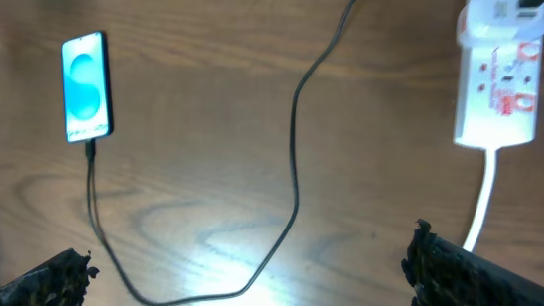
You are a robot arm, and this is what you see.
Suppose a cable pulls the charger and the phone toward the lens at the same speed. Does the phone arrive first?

No

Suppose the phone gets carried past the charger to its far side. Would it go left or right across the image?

Right

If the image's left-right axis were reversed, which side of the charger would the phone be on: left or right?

Right

